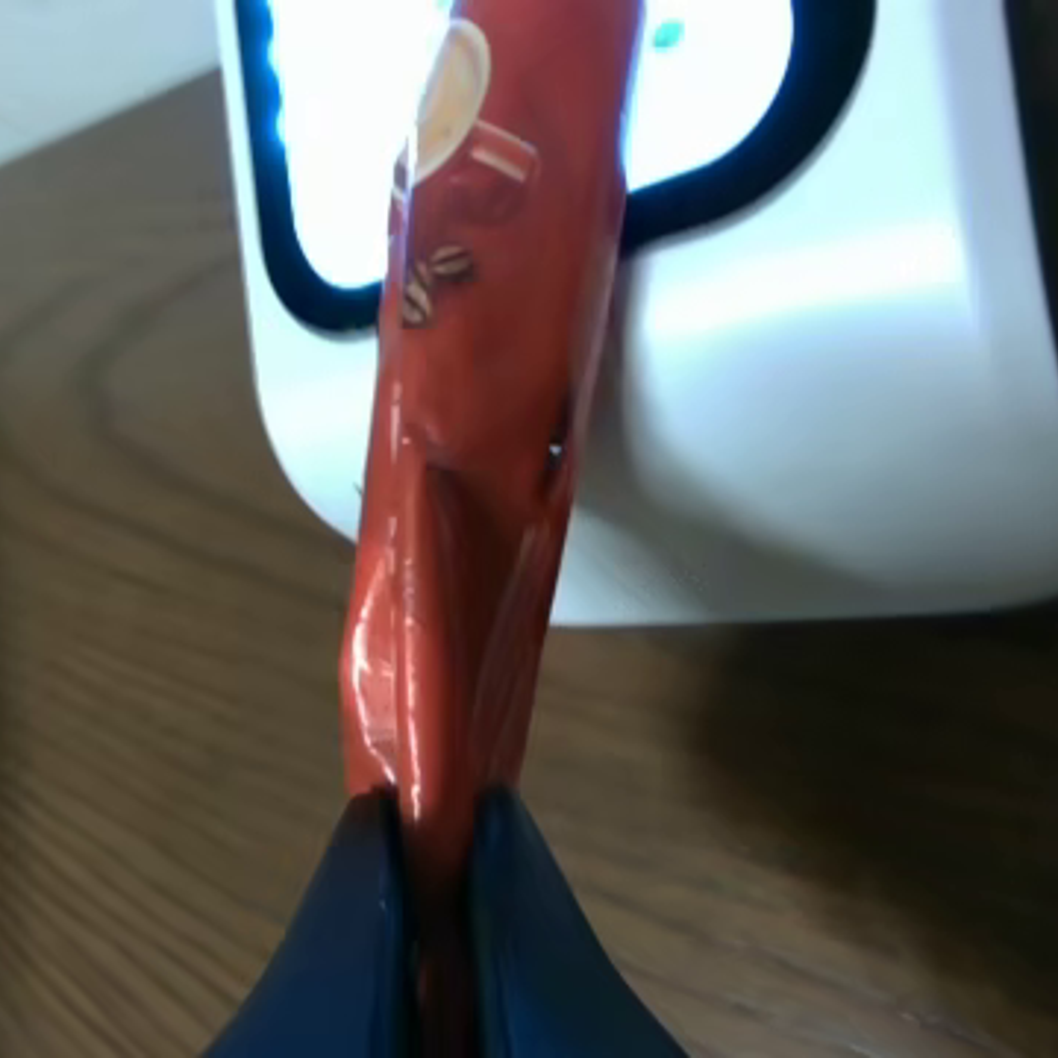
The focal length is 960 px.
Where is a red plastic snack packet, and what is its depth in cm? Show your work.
Position in the image: (506, 189)
Edges: (367, 475), (571, 499)
Size in the image = √((571 − 367)² + (499 − 475)²) = 205 px
Physical size ≈ 2.0 cm
Distance = focal length × physical size ÷ size in the image = 960 × 2.0 ÷ 205 = 9.4 cm
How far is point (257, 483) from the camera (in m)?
0.222
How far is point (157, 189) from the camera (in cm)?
29.6
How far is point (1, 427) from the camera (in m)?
0.325
